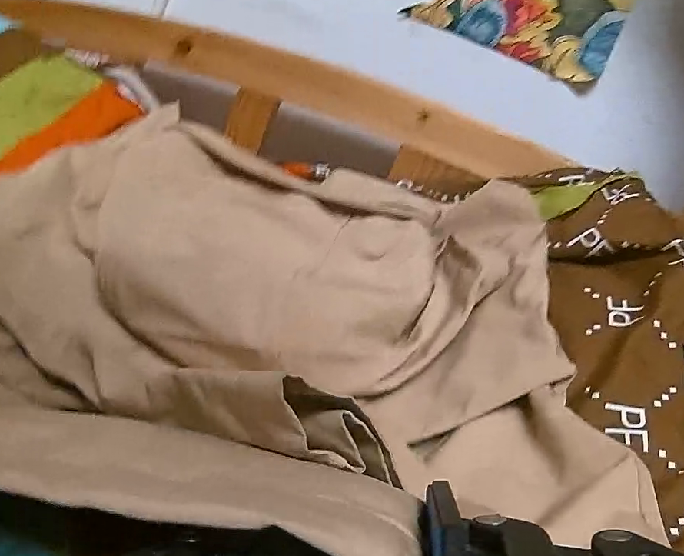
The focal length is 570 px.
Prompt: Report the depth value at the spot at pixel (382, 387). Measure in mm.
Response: 307 mm

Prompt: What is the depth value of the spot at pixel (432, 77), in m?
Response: 0.635 m

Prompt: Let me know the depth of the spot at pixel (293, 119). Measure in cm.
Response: 62.3 cm

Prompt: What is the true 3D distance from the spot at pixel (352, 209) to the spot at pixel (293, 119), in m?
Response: 0.243 m

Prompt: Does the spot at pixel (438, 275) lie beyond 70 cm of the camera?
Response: nope

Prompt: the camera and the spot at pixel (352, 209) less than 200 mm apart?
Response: nope

